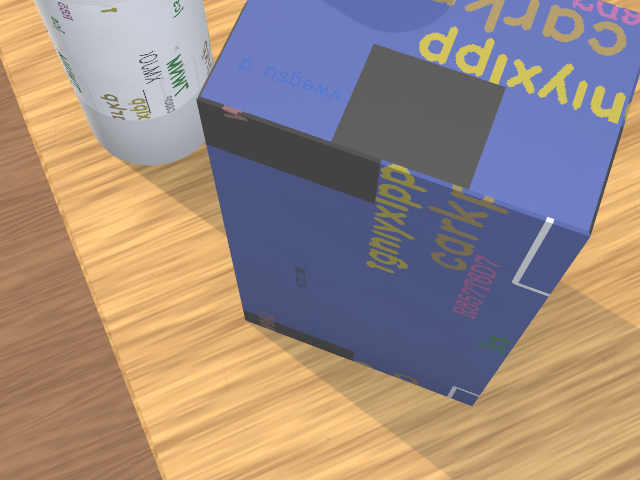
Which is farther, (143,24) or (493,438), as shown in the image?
(493,438)

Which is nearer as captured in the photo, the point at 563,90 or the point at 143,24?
the point at 563,90

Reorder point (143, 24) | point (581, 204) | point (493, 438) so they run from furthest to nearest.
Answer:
point (493, 438) > point (143, 24) > point (581, 204)

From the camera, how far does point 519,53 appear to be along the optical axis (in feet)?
0.77

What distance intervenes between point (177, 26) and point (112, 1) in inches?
1.37

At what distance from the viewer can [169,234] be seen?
40.7 centimetres

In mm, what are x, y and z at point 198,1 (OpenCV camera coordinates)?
(-45, -89, 352)

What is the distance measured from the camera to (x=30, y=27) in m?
0.45

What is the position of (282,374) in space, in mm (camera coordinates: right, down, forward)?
(-15, 54, 383)

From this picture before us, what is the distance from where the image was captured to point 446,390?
37.2 centimetres

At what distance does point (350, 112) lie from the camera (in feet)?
0.74

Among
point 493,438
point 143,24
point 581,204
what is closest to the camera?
point 581,204

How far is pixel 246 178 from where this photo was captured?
0.26 metres

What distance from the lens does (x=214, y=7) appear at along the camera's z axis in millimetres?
452

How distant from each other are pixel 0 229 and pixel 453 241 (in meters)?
1.29

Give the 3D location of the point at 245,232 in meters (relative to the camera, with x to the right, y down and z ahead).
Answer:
(-0.023, -0.002, 0.298)

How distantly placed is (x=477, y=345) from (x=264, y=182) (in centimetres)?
9.9

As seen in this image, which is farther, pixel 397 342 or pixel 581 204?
pixel 397 342

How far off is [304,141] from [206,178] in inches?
7.69

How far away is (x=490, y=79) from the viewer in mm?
231

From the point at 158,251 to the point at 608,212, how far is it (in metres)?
0.20

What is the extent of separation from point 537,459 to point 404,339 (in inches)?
3.29

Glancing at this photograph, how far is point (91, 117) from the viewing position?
396mm
